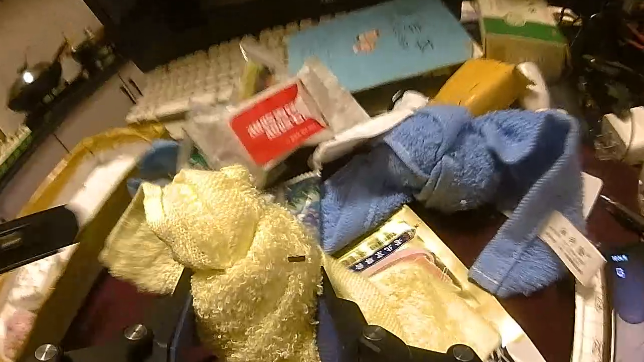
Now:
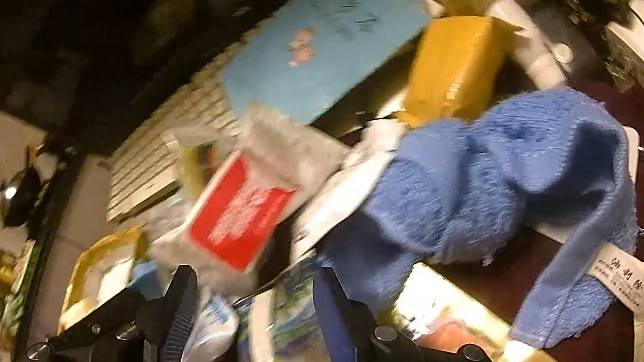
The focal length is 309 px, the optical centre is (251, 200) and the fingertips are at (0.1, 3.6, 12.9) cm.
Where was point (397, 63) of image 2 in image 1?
[433, 81]
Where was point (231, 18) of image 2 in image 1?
[314, 0]
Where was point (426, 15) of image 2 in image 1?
[468, 55]
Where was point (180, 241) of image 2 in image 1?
[220, 124]
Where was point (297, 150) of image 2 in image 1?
[335, 105]
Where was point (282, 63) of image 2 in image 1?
[346, 47]
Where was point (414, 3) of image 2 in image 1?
[463, 44]
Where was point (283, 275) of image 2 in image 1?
[287, 185]
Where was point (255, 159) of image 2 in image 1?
[304, 91]
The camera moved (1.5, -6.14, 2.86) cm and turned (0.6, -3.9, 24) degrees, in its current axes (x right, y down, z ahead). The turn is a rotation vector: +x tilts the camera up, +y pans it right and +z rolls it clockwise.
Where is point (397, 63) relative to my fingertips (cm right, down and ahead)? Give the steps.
Match in image 1: (433, 81)
Lens distortion: too large to triangulate
Depth ≈ 16.9 cm
Right of the camera ≈ 9.4 cm
Down from the camera ≈ -8.8 cm
From the fingertips = (right, down, depth) - fingertips = (9.4, -8.8, 16.9) - (0.1, 3.6, 12.9) = (9.3, -12.4, 4.0) cm
Between the fingers? no
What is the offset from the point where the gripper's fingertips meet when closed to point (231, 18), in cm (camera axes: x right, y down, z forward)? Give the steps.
Match in image 1: (314, 0)
Lens distortion: too large to triangulate
Depth ≈ 26.7 cm
Right of the camera ≈ -2.0 cm
Down from the camera ≈ -18.1 cm
From the fingertips = (right, down, depth) - fingertips = (-2.0, -18.1, 26.7) - (0.1, 3.6, 12.9) = (-2.1, -21.7, 13.8) cm
Between the fingers? no
